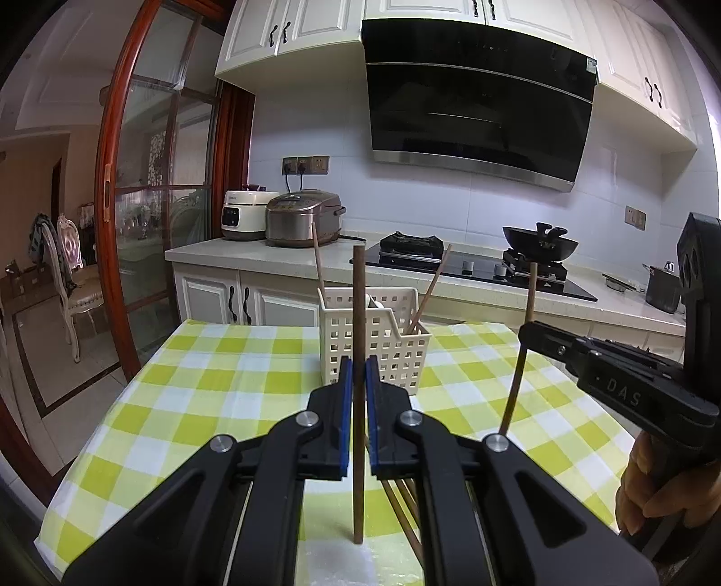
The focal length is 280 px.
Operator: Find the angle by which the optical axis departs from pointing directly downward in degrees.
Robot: 71
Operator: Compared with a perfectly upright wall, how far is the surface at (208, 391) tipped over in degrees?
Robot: 90
